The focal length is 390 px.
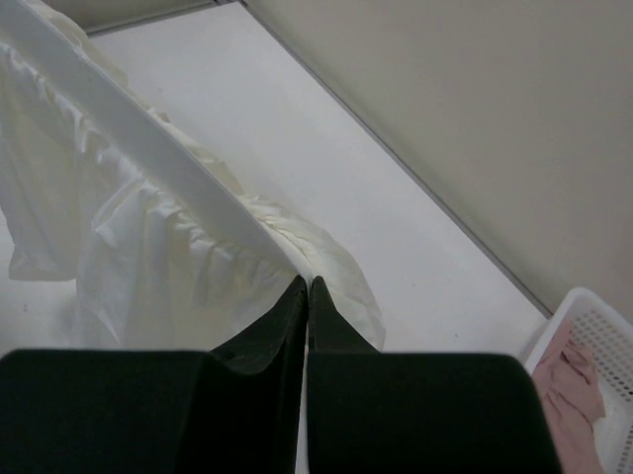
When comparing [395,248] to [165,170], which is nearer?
[165,170]

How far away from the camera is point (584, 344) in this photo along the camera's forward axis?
2.070 ft

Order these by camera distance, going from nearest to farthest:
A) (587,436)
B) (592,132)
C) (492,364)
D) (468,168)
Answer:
(492,364) < (592,132) < (587,436) < (468,168)

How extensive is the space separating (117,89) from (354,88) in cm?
63.9

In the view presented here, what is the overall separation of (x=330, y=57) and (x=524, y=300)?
0.58 meters

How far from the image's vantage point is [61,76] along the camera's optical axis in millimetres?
185

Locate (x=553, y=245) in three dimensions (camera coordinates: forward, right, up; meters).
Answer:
(0.628, 0.372, -0.018)

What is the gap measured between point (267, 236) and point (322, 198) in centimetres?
50.4

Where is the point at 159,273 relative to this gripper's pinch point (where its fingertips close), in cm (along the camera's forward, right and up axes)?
(3.8, -7.4, 0.0)

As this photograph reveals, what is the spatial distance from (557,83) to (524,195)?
181 millimetres

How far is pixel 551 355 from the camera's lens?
538 millimetres

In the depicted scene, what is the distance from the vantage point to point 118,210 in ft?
0.61

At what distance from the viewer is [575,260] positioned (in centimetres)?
61.4

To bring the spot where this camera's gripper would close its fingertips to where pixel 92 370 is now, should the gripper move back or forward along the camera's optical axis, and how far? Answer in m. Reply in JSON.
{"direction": "back", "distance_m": 0.116}

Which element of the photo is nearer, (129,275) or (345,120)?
(129,275)

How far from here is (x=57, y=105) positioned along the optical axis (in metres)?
0.19

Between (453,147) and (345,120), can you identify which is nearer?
(453,147)

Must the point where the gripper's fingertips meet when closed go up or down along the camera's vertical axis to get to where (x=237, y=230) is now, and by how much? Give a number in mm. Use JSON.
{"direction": "up", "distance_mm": 21}

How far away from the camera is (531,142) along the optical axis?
559 mm

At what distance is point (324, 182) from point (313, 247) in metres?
0.51

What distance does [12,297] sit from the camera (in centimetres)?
46.4

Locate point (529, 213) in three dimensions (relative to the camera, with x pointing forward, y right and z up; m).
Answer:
(0.627, 0.332, 0.033)

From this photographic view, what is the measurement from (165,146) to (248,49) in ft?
2.29

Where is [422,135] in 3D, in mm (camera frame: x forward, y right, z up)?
(696, 175, 177)

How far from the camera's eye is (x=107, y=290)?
0.21 m

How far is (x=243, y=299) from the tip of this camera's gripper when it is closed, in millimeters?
39

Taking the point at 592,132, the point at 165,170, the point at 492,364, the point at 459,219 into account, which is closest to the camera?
the point at 492,364
